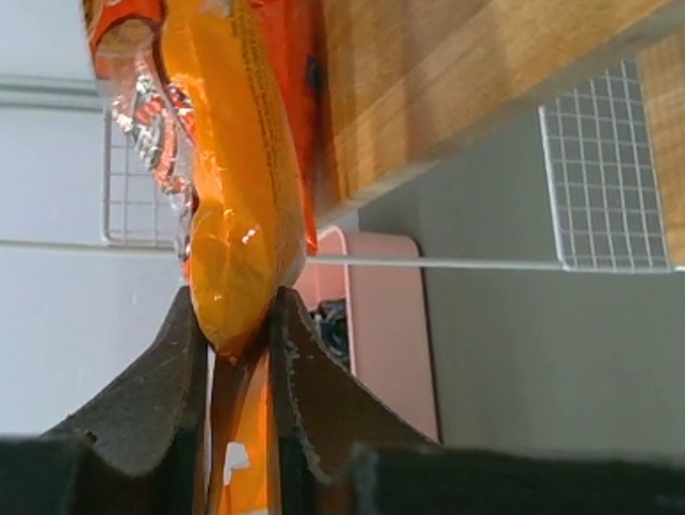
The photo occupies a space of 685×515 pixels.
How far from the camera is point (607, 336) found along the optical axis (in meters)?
0.461

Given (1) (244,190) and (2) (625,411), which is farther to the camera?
(2) (625,411)

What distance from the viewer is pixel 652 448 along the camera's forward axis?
0.431 m

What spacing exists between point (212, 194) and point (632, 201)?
1.109ft

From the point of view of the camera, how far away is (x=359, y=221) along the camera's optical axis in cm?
80.6

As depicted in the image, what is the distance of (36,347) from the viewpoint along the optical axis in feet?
2.390

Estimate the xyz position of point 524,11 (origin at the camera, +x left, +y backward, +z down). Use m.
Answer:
(-0.033, -0.129, -0.045)

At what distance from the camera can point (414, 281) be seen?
664mm

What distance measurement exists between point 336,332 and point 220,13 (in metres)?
0.578

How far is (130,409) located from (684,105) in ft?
1.260

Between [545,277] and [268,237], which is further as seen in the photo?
[545,277]

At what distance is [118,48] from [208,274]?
0.049 meters

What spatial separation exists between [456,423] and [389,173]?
472 millimetres

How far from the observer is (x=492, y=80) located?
0.139 m

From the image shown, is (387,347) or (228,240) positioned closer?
(228,240)

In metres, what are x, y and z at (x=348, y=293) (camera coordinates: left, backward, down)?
(-0.004, -0.624, 0.031)

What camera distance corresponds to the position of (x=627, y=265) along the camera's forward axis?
1.287ft

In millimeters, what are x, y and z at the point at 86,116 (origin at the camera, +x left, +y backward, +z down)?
(304, -789, -167)

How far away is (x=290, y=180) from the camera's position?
0.411ft

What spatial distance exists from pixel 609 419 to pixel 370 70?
346 millimetres

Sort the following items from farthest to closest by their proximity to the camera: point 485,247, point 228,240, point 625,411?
1. point 485,247
2. point 625,411
3. point 228,240

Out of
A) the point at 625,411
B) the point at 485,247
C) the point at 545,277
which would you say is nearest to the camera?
the point at 625,411

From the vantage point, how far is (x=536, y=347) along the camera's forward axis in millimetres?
524
